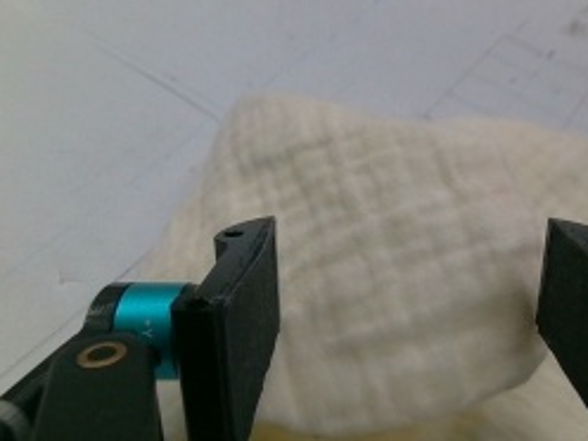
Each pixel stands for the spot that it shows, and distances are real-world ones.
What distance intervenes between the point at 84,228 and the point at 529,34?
0.218 m

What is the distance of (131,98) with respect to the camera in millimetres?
206

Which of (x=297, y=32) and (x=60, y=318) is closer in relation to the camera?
(x=60, y=318)

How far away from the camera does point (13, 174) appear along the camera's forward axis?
18.2 cm

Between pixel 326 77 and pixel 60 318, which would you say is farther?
pixel 326 77

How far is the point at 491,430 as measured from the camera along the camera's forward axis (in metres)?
0.107

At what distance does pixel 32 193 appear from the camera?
17.7cm

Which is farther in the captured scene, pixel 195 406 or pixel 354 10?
pixel 354 10

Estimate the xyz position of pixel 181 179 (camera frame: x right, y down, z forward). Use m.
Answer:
(-0.037, -0.014, 0.181)

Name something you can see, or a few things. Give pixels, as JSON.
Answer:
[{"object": "cloth", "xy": [392, 292]}]

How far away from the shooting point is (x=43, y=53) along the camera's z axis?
0.222m

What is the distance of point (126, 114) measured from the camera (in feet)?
0.658

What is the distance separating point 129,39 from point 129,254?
4.40 inches

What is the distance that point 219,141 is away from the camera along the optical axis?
7.36 inches

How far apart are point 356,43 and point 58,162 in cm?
13.2

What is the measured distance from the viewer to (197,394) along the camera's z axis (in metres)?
0.072

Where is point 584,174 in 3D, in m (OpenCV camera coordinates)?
(0.101, -0.016, 0.169)

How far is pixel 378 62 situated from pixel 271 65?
0.153 ft
